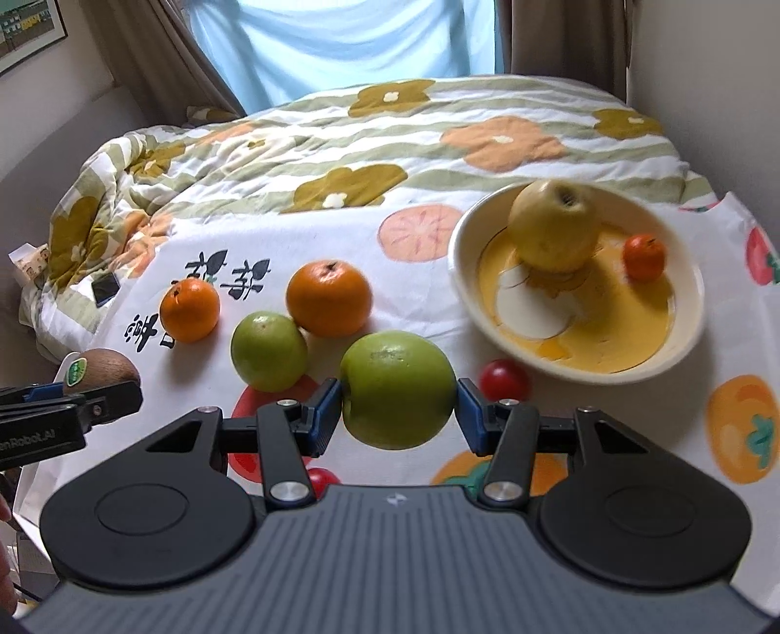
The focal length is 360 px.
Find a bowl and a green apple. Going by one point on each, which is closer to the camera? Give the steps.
Bowl: pixel (483, 221), depth ≈ 28.6 cm
Green apple: pixel (399, 386), depth ≈ 12.0 cm
Comparison: 12.0 < 28.6
Answer: green apple
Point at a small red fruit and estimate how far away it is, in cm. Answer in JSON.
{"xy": [643, 251], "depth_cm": 22.6}
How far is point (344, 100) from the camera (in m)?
1.092
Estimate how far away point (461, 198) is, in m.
0.640
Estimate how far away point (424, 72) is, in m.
1.329
